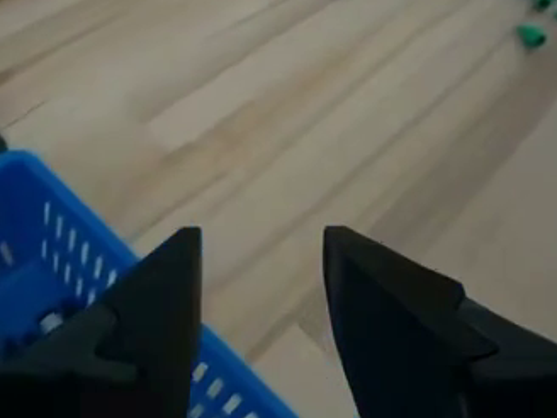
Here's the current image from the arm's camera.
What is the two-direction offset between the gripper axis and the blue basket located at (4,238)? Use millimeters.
left 93 mm, down 44 mm
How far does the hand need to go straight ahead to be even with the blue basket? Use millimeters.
89 mm
